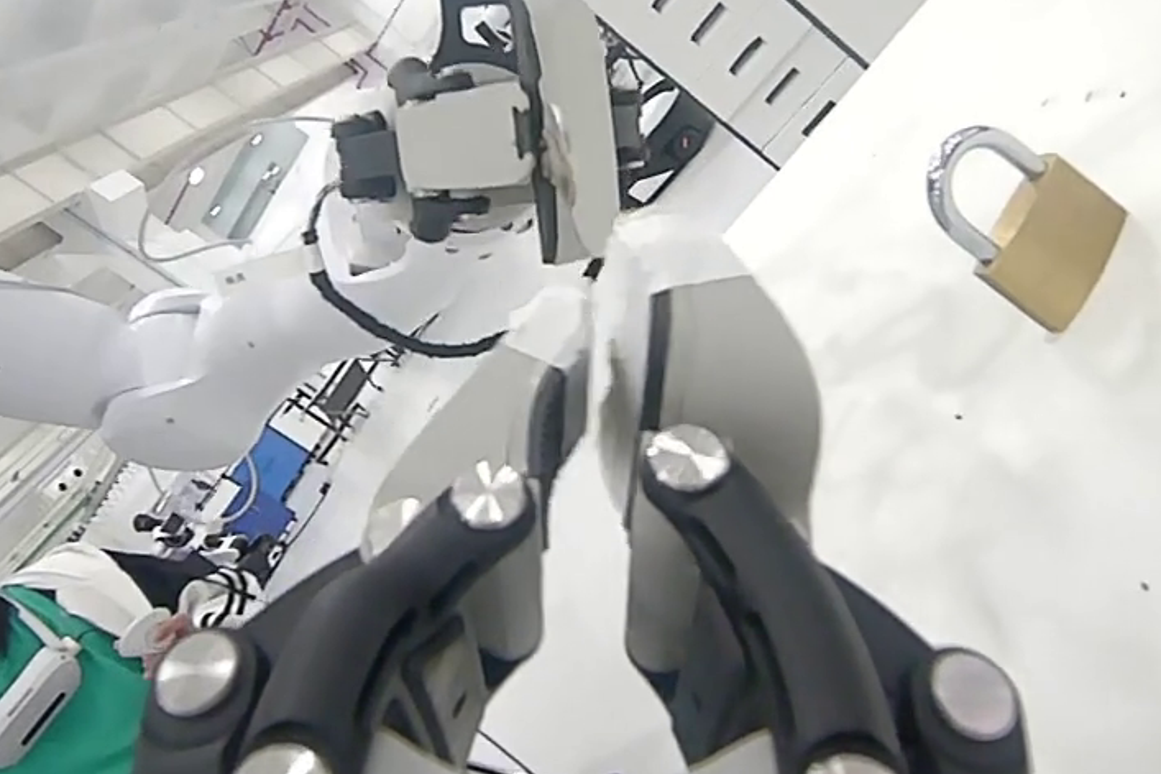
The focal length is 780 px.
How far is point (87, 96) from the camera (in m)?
5.269
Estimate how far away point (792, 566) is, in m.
0.081
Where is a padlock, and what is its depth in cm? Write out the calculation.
Pixel: (1033, 234)
Edges: (975, 274), (1063, 159)
Size in pixels = √((1063 - 975)² + (274 - 159)²) = 145 px
Real size ≈ 4.4 cm
Distance = focal length × real size / size in pixels = 780 × 4.4 / 145 = 23.7 cm
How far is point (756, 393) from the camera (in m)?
0.110
